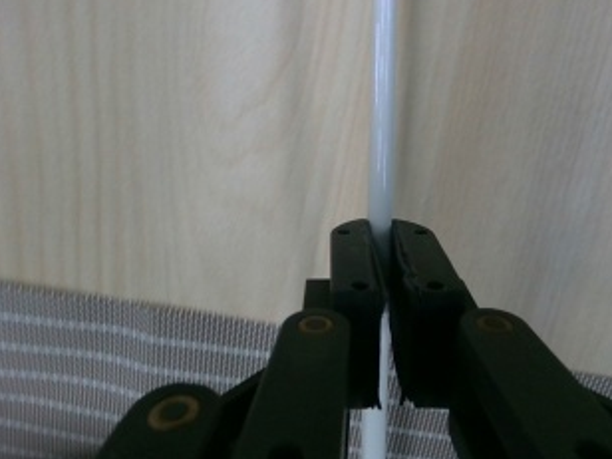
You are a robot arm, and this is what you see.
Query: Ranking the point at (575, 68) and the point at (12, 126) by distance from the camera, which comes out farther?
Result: the point at (12, 126)
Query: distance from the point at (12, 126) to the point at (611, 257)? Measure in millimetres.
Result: about 206 mm
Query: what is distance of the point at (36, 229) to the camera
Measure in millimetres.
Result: about 161 mm
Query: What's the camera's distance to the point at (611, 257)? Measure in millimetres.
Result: about 137 mm
